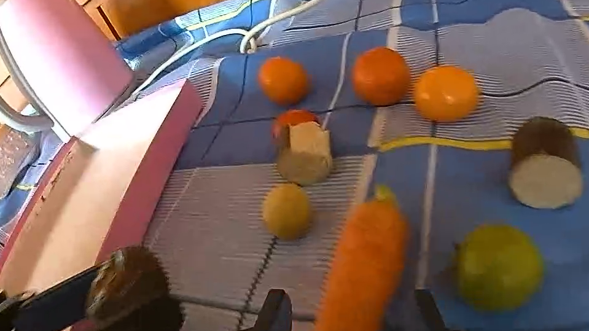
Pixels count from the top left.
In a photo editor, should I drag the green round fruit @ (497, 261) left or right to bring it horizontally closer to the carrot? Left.
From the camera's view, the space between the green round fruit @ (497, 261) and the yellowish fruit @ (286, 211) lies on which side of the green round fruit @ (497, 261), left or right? Left.
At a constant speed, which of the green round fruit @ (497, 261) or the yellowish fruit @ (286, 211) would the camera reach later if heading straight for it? The yellowish fruit.
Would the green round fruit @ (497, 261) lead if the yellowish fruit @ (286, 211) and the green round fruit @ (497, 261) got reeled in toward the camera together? Yes.
